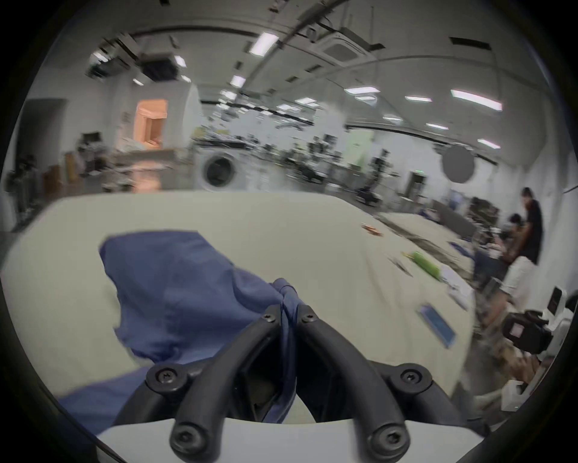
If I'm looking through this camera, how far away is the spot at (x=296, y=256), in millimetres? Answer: 479 mm
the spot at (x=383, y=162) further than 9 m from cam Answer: nope
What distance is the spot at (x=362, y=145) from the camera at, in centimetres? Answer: 471.1 cm
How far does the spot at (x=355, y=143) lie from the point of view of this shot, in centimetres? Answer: 497.0 cm
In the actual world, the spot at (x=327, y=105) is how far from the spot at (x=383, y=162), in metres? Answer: 4.186 m
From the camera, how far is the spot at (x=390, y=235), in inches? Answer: 31.6 in
